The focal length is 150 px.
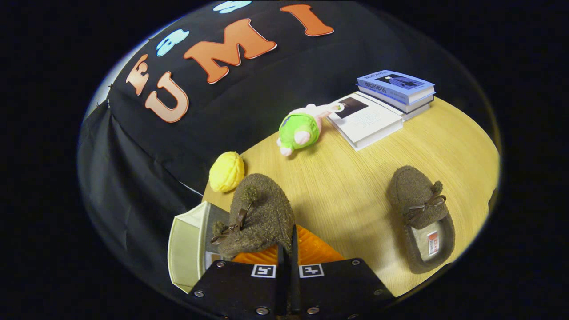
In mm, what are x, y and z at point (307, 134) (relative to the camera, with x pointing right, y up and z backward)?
(46, 88, -352)

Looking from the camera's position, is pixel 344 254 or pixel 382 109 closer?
pixel 344 254

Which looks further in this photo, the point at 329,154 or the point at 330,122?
the point at 330,122

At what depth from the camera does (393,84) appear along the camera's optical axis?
26.5 cm

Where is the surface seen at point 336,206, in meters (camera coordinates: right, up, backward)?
(0.096, -0.093, -0.270)

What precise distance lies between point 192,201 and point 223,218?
796 millimetres

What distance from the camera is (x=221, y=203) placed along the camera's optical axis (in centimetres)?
50.4

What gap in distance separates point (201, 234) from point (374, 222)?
283 millimetres

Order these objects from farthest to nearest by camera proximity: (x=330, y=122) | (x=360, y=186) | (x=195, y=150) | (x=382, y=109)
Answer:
(x=195, y=150), (x=330, y=122), (x=382, y=109), (x=360, y=186)

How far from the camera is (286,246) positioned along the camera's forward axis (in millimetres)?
99

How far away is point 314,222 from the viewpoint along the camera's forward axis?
0.890ft

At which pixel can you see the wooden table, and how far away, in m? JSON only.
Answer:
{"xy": [346, 178], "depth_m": 0.302}

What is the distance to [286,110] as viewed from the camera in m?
0.64

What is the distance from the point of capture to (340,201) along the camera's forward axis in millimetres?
273

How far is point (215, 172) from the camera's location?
18.45 inches

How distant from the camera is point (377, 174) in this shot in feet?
0.85

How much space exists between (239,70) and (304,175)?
56.5 centimetres

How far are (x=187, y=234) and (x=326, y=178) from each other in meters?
0.39
